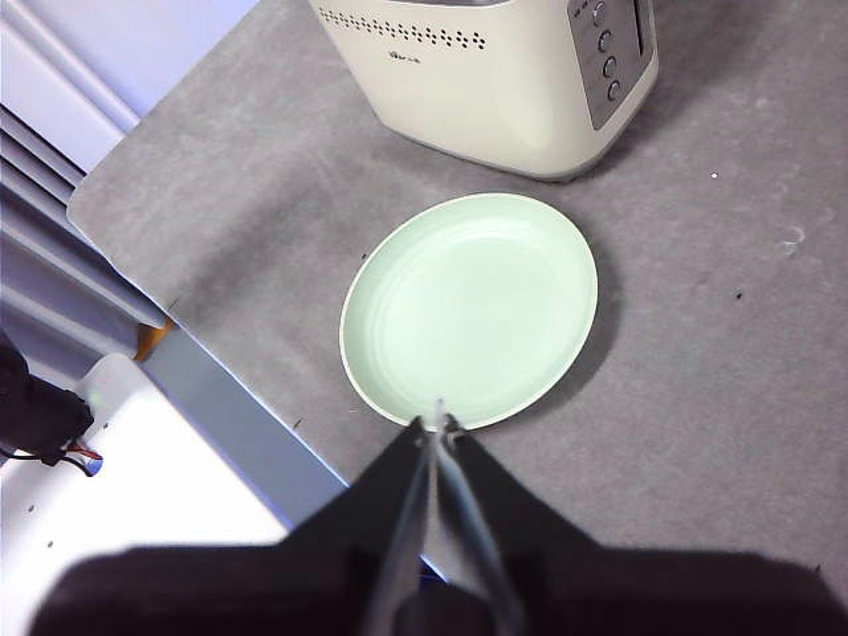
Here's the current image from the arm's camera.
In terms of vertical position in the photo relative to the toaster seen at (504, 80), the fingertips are further down.
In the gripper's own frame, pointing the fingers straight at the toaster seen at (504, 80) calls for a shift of 4.7 centimetres to the right and 7.5 centimetres up.
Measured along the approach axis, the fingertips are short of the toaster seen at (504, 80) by 31.2 centimetres.
